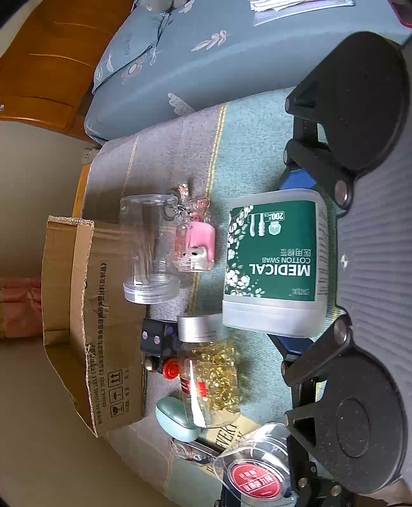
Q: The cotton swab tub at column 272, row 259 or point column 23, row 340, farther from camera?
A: Point column 23, row 340.
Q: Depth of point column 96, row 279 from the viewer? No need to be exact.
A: About 19 cm.
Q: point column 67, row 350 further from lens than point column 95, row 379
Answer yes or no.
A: Yes.
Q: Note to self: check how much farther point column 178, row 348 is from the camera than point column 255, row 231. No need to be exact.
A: About 6 cm.
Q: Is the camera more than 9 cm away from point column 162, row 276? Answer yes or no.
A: Yes.
